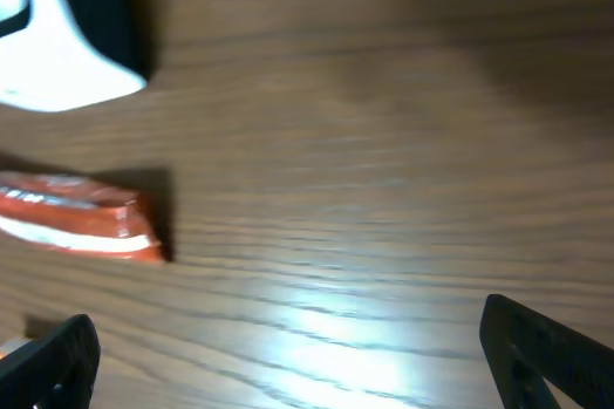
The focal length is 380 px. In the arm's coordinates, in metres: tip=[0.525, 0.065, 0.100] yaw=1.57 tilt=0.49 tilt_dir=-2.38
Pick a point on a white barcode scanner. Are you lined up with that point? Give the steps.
White barcode scanner: pixel (35, 47)
Going straight down, the gripper lands at: (350, 252)
Gap right in the picture ≈ -0.126 m
Gap up in the picture ≈ 0.094 m
Picture right, in the arm's axes = (cos(yaw), sin(yaw)) = (cos(1.57), sin(1.57)) = (0.001, 1.000)
Picture up, in the arm's axes = (-sin(yaw), cos(yaw)) = (-1.000, 0.001)
Move = gap right * picture right + gap up * picture up = -0.126 * (0.001, 1.000) + 0.094 * (-1.000, 0.001) = (-0.094, -0.126) m
Goal = tip + move = (0.525, 0.065) + (-0.094, -0.126) = (0.431, -0.061) m
Distance to move = sqrt((-0.094)^2 + (-0.126)^2) = 0.157 m
Lined up (within 0.02 m)? 0.157 >= 0.02, so no
